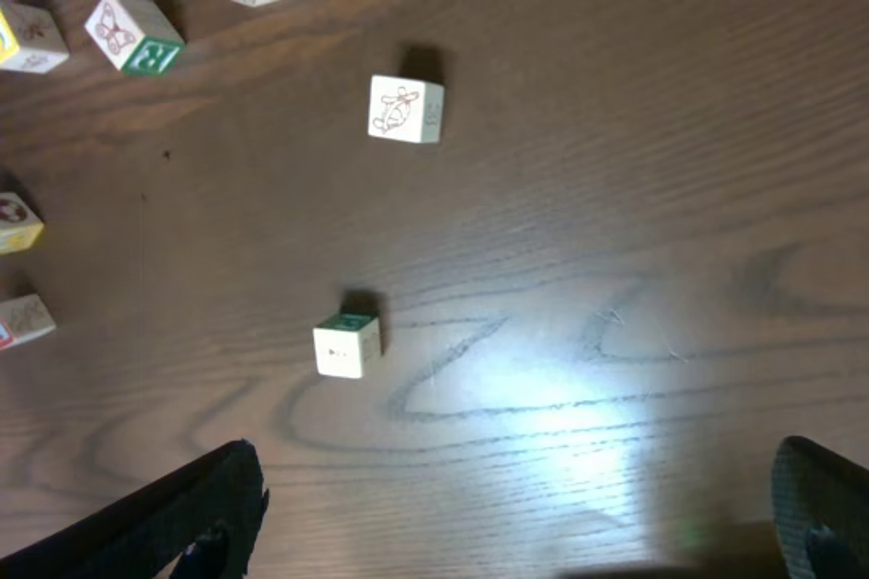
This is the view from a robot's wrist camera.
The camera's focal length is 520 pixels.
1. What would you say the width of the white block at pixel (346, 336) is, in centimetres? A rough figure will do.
4 cm wide.
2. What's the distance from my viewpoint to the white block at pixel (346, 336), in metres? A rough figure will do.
About 0.31 m from the camera.
